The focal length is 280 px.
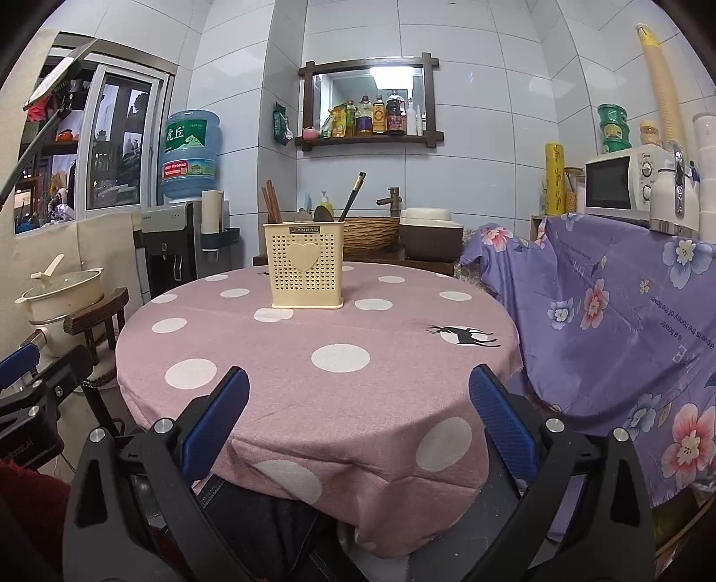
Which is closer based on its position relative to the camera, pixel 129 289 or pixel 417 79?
pixel 129 289

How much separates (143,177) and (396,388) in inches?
53.67

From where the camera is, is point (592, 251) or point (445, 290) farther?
point (592, 251)

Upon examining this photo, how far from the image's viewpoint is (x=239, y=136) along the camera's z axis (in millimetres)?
1009

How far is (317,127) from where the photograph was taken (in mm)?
1327

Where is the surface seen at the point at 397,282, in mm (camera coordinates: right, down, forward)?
(96, -18, 677)

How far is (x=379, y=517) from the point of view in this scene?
20.8 cm

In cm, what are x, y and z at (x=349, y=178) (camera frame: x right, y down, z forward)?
(-5.0, -58.1, 136.2)

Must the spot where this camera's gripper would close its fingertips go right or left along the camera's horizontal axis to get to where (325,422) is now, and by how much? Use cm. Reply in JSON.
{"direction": "left", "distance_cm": 3.0}

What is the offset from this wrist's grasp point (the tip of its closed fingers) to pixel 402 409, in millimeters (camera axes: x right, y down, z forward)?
(39, 74, 105)

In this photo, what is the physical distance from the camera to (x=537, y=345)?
2.472 ft

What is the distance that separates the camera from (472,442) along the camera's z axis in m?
0.245

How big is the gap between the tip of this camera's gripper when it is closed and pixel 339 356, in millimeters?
207

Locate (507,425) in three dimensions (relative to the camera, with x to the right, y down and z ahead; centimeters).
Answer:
(4.9, 4.5, 7.3)

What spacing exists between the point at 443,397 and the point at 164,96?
1.610 metres

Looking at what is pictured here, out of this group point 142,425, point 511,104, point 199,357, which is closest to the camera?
point 142,425

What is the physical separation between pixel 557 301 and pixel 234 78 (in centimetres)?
170.9

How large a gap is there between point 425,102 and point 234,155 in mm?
966

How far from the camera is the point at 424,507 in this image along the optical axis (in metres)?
0.236

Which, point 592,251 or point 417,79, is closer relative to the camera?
point 592,251

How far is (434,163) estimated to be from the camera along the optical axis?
1.254m

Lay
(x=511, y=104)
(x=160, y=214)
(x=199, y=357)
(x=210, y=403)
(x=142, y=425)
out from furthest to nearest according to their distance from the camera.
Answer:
(x=511, y=104)
(x=160, y=214)
(x=199, y=357)
(x=142, y=425)
(x=210, y=403)

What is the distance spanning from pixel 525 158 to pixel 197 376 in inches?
62.09

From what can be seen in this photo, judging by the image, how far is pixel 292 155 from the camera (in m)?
1.333

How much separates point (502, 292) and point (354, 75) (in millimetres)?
1341

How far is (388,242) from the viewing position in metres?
1.074

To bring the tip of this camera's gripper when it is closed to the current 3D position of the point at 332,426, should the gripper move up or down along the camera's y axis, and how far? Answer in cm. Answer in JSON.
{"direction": "down", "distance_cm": 8.0}
